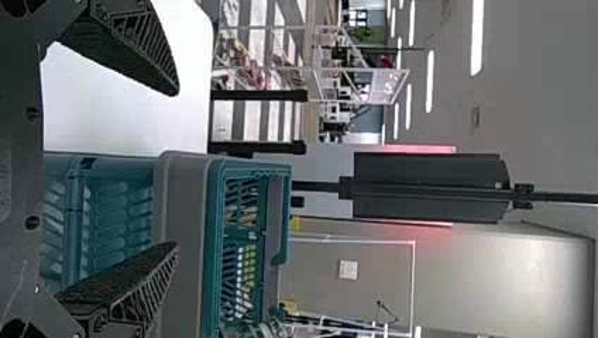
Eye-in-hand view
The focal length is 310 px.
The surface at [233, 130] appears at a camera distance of 2.68 m.
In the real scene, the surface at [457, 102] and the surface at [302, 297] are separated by 3.49 m, point to point.
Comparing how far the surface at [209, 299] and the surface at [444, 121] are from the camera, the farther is the surface at [444, 121].
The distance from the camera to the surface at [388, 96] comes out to 2.14 m.
